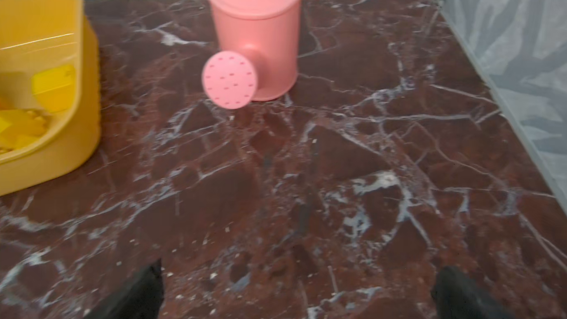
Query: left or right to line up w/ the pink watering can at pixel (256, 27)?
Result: left
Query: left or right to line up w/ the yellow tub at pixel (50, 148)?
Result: left
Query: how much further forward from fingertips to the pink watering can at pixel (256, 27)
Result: 8.3 inches
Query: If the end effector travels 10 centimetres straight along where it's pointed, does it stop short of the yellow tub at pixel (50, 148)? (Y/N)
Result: Y
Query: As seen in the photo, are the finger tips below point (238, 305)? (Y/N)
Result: N
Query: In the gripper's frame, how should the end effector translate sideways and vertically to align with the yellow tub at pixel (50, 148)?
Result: left by 8.2 inches, down by 1.7 inches
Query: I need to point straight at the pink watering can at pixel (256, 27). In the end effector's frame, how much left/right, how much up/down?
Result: left by 1.3 inches, up by 1.6 inches
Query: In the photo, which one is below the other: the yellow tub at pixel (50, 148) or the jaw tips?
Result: the jaw tips
